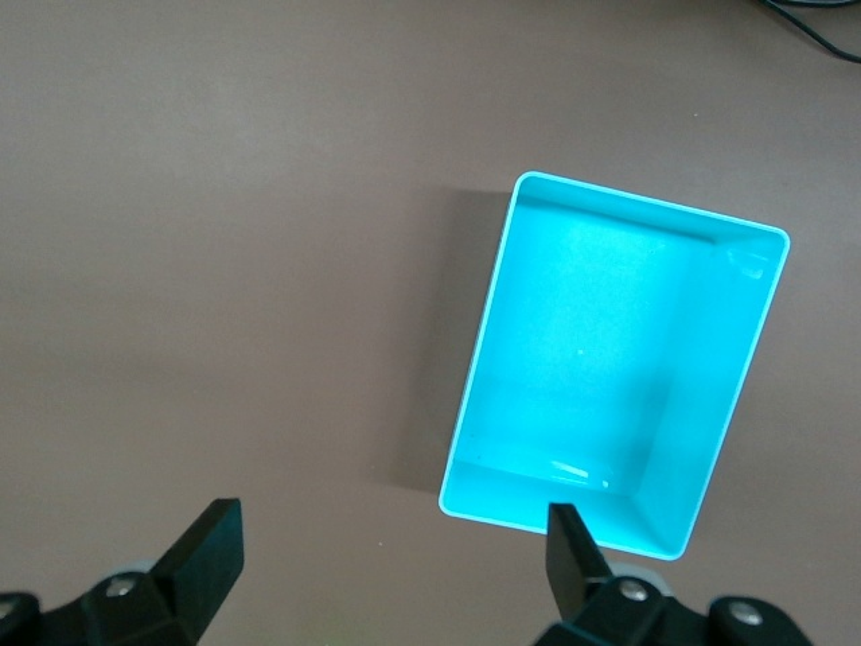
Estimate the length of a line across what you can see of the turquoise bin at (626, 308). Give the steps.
Actual span ~ 25.1 cm
Edge pixels: (478, 338), (737, 401)
Span in pixels = sqrt((737 - 478)**2 + (401 - 338)**2) = 267 px
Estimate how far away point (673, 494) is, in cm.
51.8
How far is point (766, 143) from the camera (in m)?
0.522
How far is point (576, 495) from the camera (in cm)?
57.5
